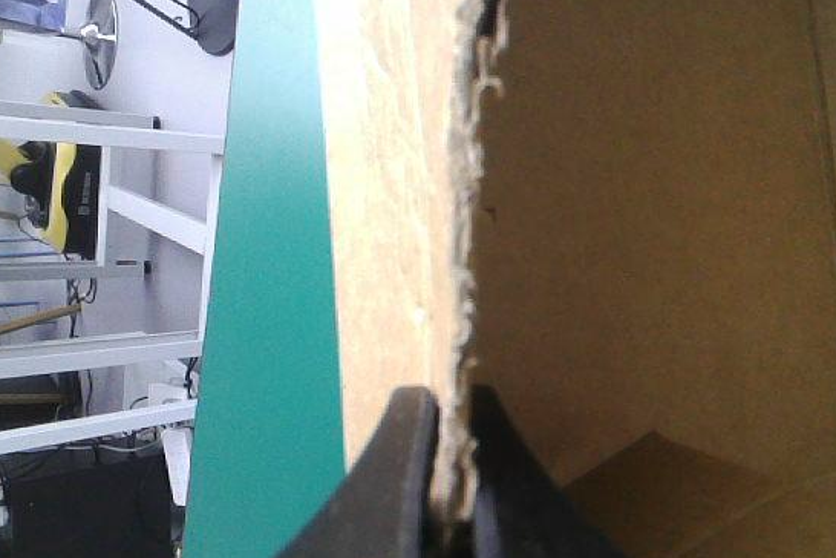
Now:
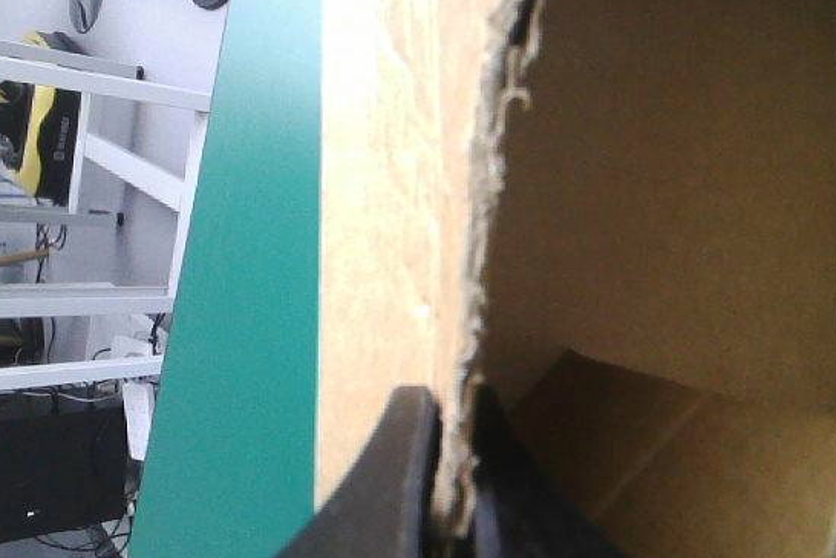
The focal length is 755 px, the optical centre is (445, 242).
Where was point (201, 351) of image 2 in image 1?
[231, 383]
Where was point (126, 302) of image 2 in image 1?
[159, 349]
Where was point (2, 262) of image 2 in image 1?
[36, 321]
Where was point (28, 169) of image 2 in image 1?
[55, 226]
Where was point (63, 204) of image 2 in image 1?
[91, 258]
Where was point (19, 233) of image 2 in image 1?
[50, 290]
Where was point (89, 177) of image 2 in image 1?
[114, 228]
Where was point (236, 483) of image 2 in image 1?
[275, 509]
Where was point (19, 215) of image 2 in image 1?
[49, 272]
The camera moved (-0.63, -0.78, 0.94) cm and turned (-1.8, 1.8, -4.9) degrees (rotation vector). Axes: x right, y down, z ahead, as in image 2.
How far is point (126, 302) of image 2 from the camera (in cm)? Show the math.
Same point in image 1: (159, 349)
Lens distortion: small
Without the rotation = (159, 349) rotated by (1.8, -1.8, 4.9) degrees = (125, 300)
Disparity in y = 300 - 302 = -2 px, too small to triangulate
Depth ≈ 220.4 cm
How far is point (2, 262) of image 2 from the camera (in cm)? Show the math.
Same point in image 1: (36, 321)
Lens distortion: small
Without the rotation = (36, 321) rotated by (1.8, -1.8, 4.9) degrees = (1, 262)
Disparity in x = 1 - 2 = -1 px, too small to triangulate
Depth ≈ 279.2 cm
